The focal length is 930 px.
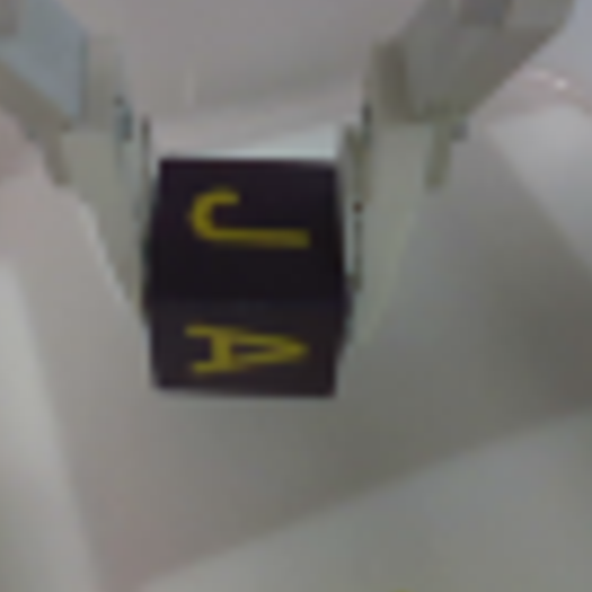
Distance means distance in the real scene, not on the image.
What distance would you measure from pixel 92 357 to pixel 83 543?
0.05 metres

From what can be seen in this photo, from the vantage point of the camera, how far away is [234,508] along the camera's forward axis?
21.9 centimetres

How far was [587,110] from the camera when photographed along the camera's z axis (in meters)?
0.31

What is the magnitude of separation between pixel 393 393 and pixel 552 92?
13.6cm

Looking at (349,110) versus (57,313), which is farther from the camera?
(349,110)

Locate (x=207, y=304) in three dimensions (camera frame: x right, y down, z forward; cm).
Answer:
(-1.6, 0.2, 17.3)

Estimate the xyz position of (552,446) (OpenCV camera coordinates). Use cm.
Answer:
(6.3, 3.7, 23.0)

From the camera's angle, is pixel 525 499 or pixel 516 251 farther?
pixel 516 251

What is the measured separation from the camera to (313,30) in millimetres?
306

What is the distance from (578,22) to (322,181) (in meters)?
0.17

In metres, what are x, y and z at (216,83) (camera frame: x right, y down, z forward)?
(-0.026, -0.070, 0.307)

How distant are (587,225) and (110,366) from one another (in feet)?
0.47

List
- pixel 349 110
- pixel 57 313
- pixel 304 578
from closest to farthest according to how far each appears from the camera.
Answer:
1. pixel 304 578
2. pixel 57 313
3. pixel 349 110

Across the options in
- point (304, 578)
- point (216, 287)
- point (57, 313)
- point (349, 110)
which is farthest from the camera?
point (349, 110)

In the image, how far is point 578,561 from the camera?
0.21 meters

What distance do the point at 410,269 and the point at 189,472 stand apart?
87 millimetres

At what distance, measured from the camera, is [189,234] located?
177mm

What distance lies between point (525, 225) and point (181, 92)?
4.67 inches

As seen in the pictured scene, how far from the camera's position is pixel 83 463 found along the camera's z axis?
0.23 meters

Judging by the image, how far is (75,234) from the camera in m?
0.27

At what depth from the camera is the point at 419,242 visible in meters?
0.27

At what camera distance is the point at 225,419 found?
9.19 inches

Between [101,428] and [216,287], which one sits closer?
[216,287]
